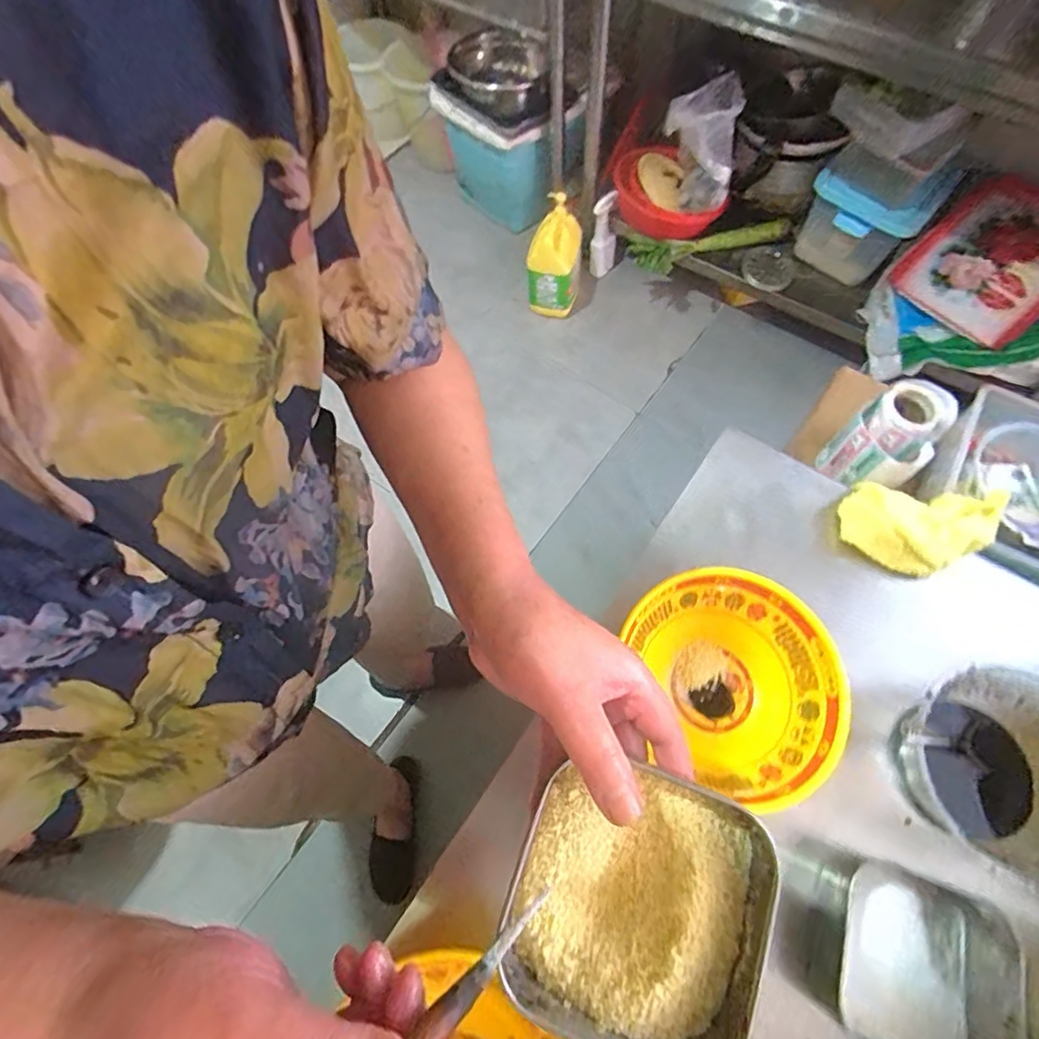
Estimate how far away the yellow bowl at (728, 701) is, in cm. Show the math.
Endpoints: (685, 571), (808, 799)
Real size ≈ 21.2 cm
Apparent size = √((808 - 685)² + (799 - 571)²) = 259 px
Focal length ≈ 540 px
Depth = focal length · real size / apparent size = 540 · 21.2 / 259 = 44.2 cm
